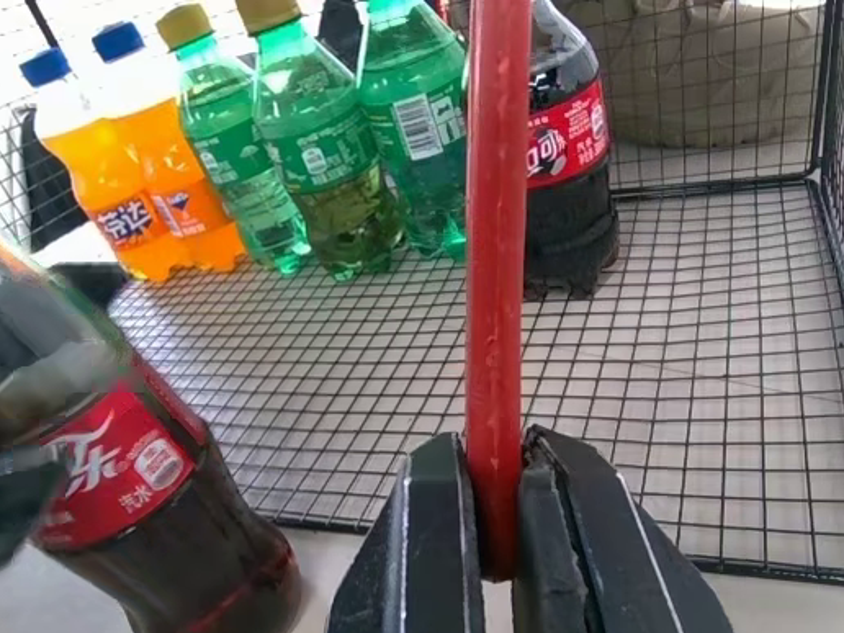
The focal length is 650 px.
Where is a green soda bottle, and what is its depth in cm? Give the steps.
Position in the image: (313, 126)
Edges: (269, 149), (363, 117)
Size in the image = sqrt((363 - 269)**2 + (149 - 117)**2) = 99 px
Physical size ~ 5.4 cm
Distance = focal length * physical size / size in the image = 650 * 5.4 / 99 = 35.5 cm
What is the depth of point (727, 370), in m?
0.250
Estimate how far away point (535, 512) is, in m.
0.073
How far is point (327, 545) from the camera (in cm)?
24.4
